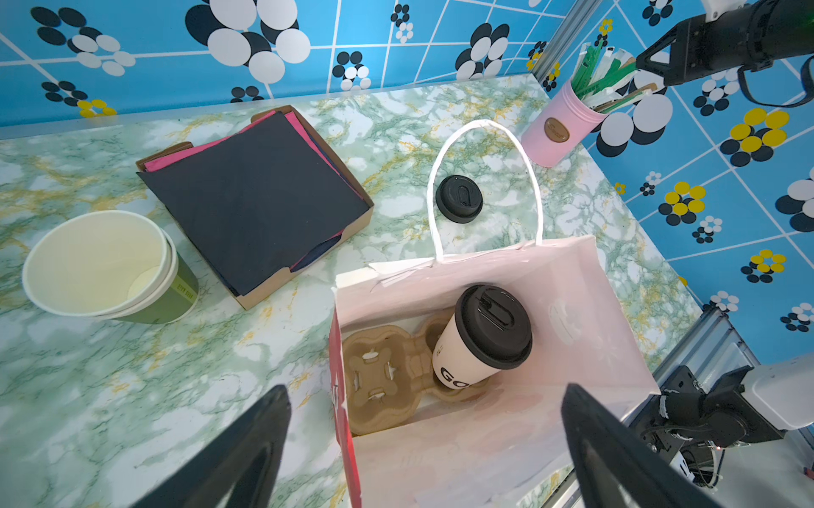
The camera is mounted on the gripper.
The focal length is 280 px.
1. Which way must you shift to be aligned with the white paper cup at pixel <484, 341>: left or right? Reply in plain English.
In this image, the white paper cup at pixel <484, 341> sits on the gripper's right.
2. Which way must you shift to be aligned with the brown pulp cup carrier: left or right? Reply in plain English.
In this image, the brown pulp cup carrier sits on the gripper's left.
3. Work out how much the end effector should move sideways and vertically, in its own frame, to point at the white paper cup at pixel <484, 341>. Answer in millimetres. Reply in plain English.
To line the gripper up with the white paper cup at pixel <484, 341> in its own frame, it should move 60 mm to the right and 111 mm down.
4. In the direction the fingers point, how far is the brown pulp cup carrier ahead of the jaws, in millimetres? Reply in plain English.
Along the tool axis, the brown pulp cup carrier sits beyond the tool tip by 175 mm.
